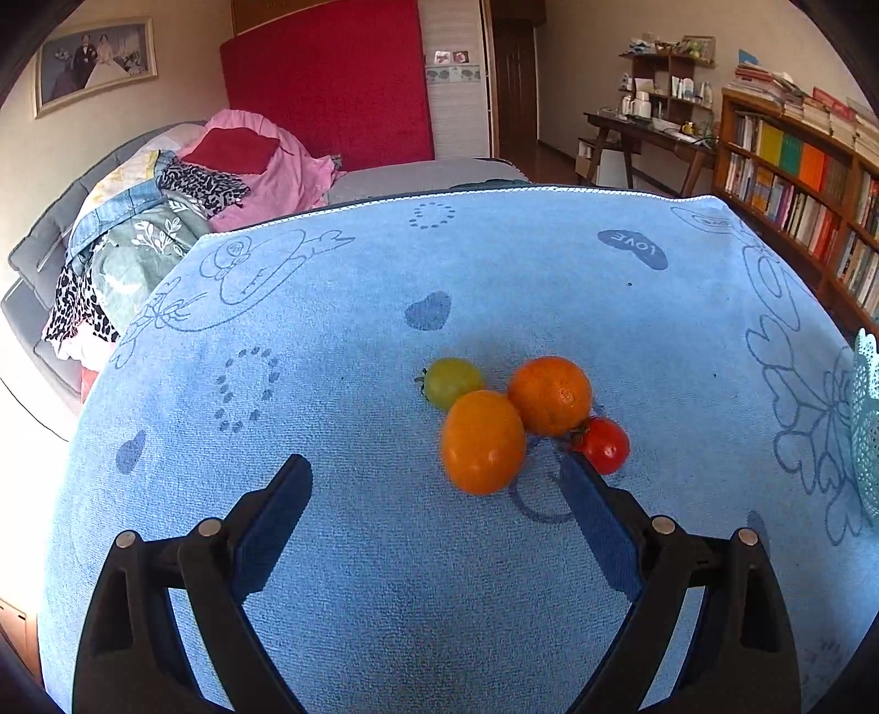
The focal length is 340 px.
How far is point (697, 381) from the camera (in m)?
0.166
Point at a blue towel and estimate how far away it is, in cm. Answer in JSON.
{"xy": [291, 335], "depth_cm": 21.3}
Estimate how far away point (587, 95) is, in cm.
244.5
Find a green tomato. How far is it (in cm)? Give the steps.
Location: (450, 378)
Endpoints: (426, 396), (473, 365)
Size in the image = √((473 − 426)² + (396 − 365)²) = 56 px
Real size ≈ 2.7 cm
Depth = focal length × real size / size in the image = 340 × 2.7 / 56 = 16.4 cm
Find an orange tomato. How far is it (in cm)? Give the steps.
Location: (483, 432)
Endpoints: (466, 394), (498, 490)
Size in the image = √((498 − 466)² + (490 − 394)²) = 101 px
Real size ≈ 4.2 cm
Depth = focal length × real size / size in the image = 340 × 4.2 / 101 = 14.1 cm
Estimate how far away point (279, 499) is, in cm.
8.5
